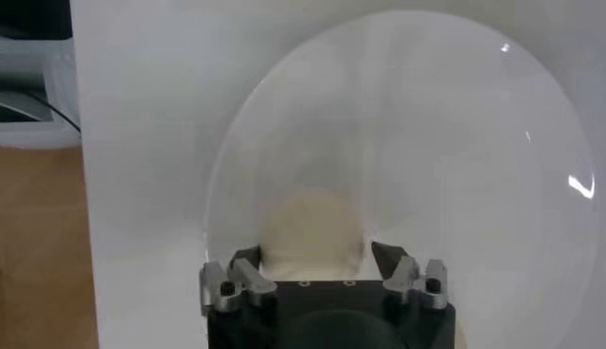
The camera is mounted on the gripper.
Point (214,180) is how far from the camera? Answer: The image puts point (214,180) at a depth of 0.223 m.
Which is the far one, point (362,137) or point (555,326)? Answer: Between point (362,137) and point (555,326), the one lying at greater depth is point (555,326).
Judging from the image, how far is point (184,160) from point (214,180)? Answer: The distance from point (184,160) to point (214,180) is 0.029 m.
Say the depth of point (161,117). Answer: In this image, the depth of point (161,117) is roughly 0.225 m.
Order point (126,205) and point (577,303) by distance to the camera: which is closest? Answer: Looking at point (126,205) and point (577,303), what sits nearer the lens is point (126,205).
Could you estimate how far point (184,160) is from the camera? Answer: In camera coordinates, point (184,160) has a depth of 0.229 m.
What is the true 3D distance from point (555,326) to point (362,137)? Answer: The distance of point (555,326) from point (362,137) is about 0.243 m.
